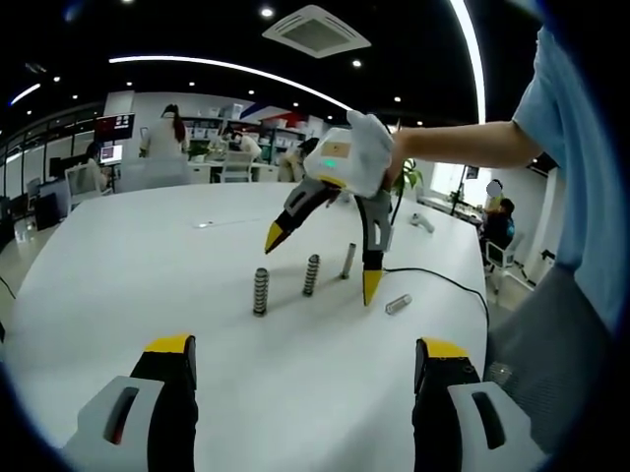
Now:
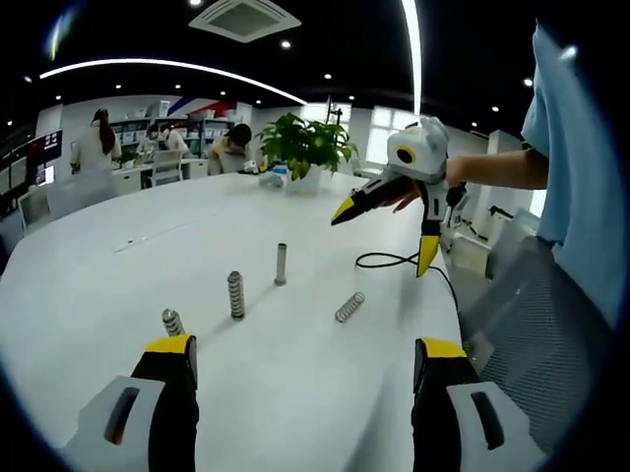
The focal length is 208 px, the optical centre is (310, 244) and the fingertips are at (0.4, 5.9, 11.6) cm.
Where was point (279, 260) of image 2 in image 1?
[348, 257]
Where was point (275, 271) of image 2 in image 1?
[342, 266]
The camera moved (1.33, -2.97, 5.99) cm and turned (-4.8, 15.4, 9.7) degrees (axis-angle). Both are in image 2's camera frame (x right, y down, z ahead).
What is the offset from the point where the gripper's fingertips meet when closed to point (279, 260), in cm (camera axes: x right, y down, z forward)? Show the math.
In image 1: (348, 257)
Lens distortion: small
Without the rotation = (348, 257) rotated by (4.8, -15.4, -9.7) degrees = (292, 238)
Disparity in y = 238 - 260 = -22 px
Pixels from centre = 238 - 244 = -6 px
Depth = (focal length * move down - pixels from centre * move ahead) / disparity = (208 * (-2.97) - (-6) * 5.99) / (-22) = (-617.76 - (-35.94)) / (-22) = -581.82 / (-22) = 26.4 cm
Right of the camera = (x - centre x) * depth / focal length = (279 - 310) * 26.4 / 208 = -3.9 cm
Down from the camera = (y - centre y) * depth / focal length = (260 - 244) * 26.4 / 208 = 2.0 cm
Offset = (right, down, depth) - fingertips = (-3.9, 2.0, 26.4) - (0.4, 5.9, 11.6) = (-4.3, -3.9, 14.8) cm
Is that point where the fingertips would close? no
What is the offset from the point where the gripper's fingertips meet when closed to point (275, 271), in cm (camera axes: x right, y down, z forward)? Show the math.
In image 1: (342, 266)
Lens distortion: too large to triangulate
Depth ≈ 30.4 cm
Right of the camera ≈ -5.2 cm
Down from the camera ≈ 4.1 cm
Offset = (right, down, depth) - fingertips = (-5.2, 4.1, 30.4) - (0.4, 5.9, 11.6) = (-5.6, -1.8, 18.8) cm
Is that point where the fingertips would close? no
